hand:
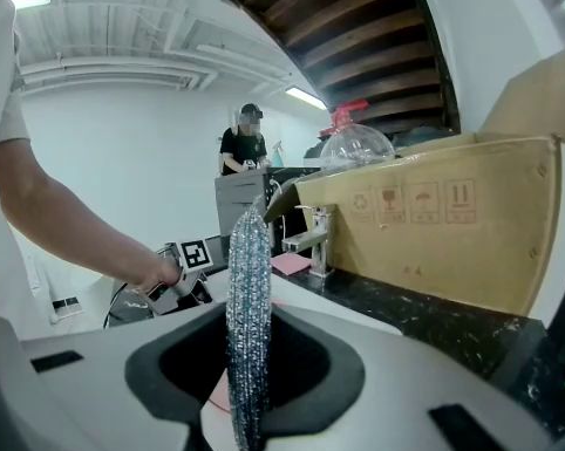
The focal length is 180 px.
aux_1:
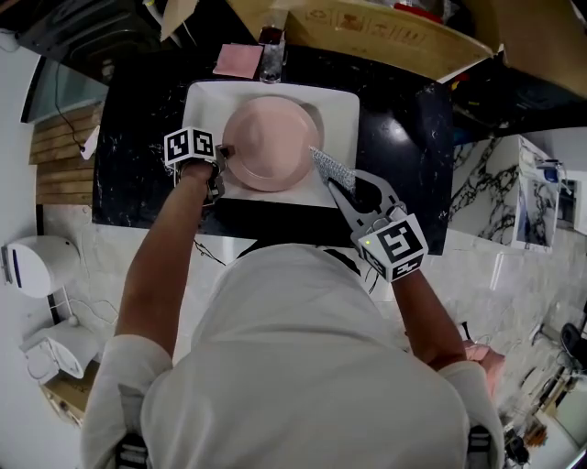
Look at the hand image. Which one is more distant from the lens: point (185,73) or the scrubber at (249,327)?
Point (185,73), by depth.

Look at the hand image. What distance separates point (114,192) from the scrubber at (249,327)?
I get 232 centimetres.

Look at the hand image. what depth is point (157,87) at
It's 155 centimetres away.

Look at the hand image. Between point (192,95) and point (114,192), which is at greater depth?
It's point (192,95).

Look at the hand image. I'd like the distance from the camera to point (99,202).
I'd say 131 centimetres.

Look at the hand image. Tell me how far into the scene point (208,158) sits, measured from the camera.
219 centimetres from the camera.

